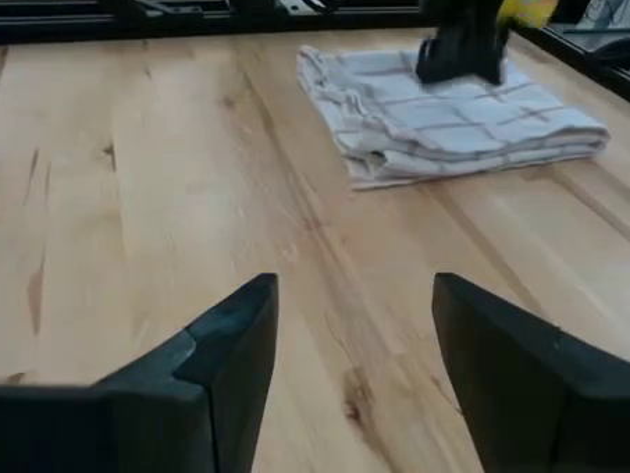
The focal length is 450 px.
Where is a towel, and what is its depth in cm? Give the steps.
Pixel: (458, 111)
Edge pixels: (323, 117), (605, 129)
Size in the image = sqrt((605 - 323)**2 + (129 - 117)**2) = 282 px
True size ~ 25.2 cm
Distance = focal length * true size / size in the image = 450 * 25.2 / 282 = 40.2 cm
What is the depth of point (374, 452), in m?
0.20
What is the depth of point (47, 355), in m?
0.21
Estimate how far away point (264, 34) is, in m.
0.54
